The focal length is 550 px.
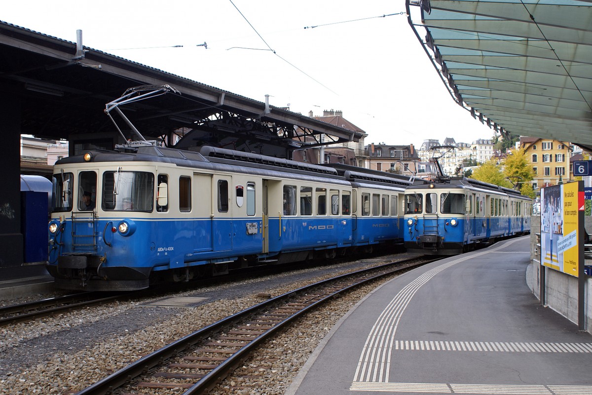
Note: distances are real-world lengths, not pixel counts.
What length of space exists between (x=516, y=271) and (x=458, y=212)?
6.84 meters

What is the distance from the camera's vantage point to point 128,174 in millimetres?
11008

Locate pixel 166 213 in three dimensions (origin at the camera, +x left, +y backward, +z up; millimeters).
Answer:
(2678, -11359, -330)

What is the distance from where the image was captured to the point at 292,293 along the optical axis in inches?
456

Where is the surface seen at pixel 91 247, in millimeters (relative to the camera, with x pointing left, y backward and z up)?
(4067, -10969, -986)

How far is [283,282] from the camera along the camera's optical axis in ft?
46.5

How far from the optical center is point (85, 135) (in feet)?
74.3

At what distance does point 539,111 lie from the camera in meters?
17.3

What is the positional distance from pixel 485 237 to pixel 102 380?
72.5 feet

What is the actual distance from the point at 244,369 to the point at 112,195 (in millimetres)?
5874

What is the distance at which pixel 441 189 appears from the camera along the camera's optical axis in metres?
21.2

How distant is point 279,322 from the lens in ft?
29.2

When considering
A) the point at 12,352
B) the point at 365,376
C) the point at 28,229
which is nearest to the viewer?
the point at 365,376

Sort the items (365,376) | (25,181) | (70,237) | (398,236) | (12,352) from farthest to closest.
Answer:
(398,236) → (25,181) → (70,237) → (12,352) → (365,376)

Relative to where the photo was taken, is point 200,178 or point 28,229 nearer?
point 200,178

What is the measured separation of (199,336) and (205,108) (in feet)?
40.5

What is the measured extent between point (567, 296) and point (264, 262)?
870 centimetres

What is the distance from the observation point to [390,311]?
9.49m

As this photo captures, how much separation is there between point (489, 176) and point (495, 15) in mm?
57923

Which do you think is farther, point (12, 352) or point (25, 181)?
point (25, 181)

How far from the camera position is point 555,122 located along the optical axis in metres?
18.8

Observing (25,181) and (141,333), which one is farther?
(25,181)

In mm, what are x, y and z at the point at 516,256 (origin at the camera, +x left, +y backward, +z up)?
(-7419, -18531, -1998)
